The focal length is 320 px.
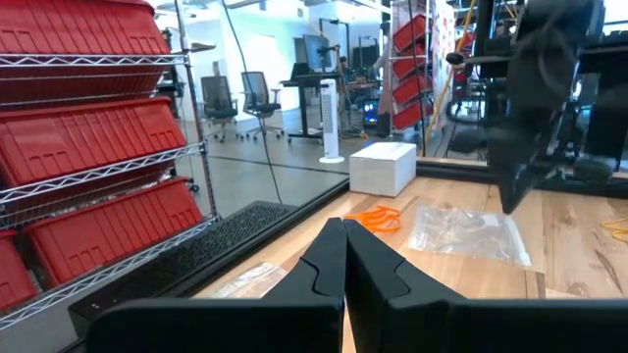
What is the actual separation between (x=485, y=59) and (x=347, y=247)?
1085 mm

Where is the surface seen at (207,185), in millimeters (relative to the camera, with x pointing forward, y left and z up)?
(1349, 463, -26)

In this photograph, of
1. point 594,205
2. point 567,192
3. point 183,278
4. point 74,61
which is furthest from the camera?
point 74,61

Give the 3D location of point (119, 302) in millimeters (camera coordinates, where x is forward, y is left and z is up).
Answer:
(611, 383, -239)

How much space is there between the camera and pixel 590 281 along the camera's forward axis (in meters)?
0.366

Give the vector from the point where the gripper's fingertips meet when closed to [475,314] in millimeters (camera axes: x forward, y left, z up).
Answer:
(-75, -8, 4)

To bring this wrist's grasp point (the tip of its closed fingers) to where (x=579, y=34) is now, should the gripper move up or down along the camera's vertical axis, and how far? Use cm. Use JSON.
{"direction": "up", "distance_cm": 16.6}

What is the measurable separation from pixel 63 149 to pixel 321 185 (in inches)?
81.73

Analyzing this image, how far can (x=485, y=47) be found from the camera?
0.968 metres

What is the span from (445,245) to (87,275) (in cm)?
109.8

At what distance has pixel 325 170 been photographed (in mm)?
3304

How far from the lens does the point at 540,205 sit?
566mm

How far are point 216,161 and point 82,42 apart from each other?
3.149 meters

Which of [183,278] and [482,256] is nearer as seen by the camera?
[183,278]

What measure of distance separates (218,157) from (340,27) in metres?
2.537

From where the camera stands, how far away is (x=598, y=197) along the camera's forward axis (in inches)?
22.86

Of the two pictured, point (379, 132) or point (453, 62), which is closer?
point (453, 62)

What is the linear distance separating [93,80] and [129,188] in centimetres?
41.0

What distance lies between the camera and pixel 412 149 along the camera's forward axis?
2.340 ft

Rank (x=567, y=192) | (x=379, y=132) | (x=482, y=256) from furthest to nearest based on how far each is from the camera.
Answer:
(x=379, y=132)
(x=567, y=192)
(x=482, y=256)

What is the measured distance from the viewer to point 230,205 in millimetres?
2600

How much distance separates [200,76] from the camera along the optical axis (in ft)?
16.936

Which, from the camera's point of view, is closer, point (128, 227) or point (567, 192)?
point (567, 192)

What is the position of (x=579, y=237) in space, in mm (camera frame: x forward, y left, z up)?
(456, -382, -84)

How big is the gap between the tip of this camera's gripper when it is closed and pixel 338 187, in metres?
0.570

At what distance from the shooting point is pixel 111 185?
113.3 centimetres

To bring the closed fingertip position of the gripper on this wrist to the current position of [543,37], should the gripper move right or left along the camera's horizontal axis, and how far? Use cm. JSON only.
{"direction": "right", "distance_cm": 22.0}
